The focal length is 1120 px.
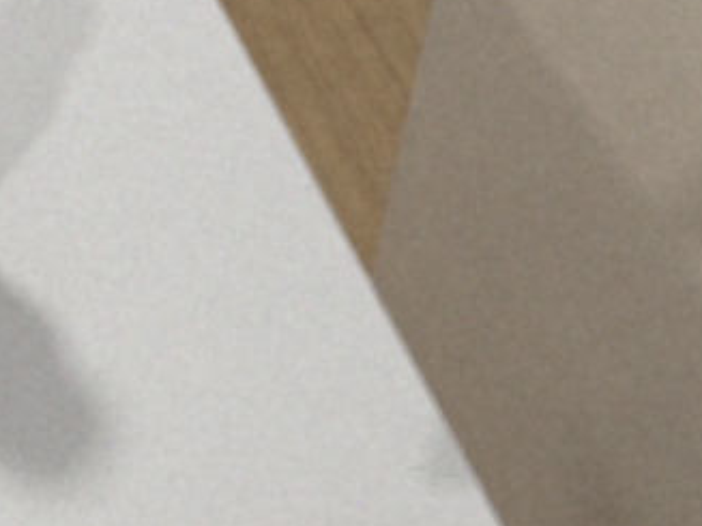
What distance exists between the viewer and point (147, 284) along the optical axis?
0.30m

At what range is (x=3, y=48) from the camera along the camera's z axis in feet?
1.07

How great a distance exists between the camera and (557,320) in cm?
80.0

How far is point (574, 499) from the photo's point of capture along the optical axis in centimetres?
89.1

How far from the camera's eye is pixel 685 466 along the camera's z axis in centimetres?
70.9

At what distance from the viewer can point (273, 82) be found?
1371 mm

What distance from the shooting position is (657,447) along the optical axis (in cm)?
73.3

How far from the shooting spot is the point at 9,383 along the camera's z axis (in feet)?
0.92
